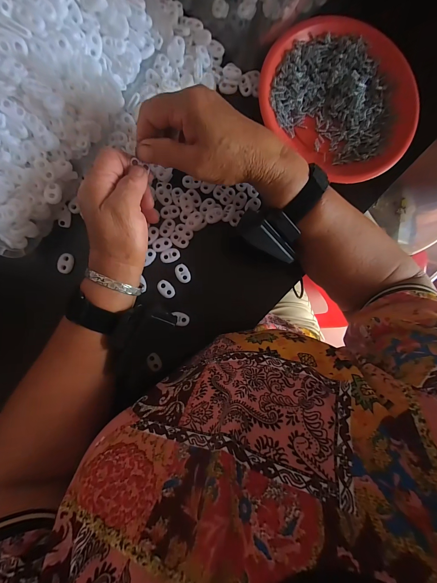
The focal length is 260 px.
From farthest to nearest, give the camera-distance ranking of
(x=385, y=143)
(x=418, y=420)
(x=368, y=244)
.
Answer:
(x=385, y=143), (x=368, y=244), (x=418, y=420)

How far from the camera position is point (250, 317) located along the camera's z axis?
0.403 meters

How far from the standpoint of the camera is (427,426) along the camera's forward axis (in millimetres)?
151

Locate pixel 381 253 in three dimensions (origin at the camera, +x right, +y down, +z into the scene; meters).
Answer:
(0.166, -0.039, 0.268)

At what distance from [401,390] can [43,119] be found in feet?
1.209

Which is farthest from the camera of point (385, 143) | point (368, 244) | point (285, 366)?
point (385, 143)

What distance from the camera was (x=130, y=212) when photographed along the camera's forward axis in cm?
21.7

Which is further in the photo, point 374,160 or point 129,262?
point 374,160

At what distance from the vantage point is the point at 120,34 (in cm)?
26.1

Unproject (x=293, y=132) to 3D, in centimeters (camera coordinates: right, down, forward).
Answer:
(9.3, -19.7, 32.7)

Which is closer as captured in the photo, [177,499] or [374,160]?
[177,499]

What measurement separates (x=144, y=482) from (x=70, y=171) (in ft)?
0.936

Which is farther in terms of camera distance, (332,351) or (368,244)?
(368,244)

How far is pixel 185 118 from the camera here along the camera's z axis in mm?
214

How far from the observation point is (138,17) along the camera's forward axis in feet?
0.876

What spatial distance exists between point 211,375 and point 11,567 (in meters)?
0.172

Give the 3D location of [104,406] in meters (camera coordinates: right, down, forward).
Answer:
(-0.110, 0.111, 0.256)

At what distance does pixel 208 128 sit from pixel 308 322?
0.407 metres

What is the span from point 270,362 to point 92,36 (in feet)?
1.134

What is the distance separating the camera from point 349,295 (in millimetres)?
304

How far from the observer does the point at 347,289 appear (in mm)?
298

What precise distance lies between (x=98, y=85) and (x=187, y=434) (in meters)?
0.333

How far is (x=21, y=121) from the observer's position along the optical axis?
9.40 inches
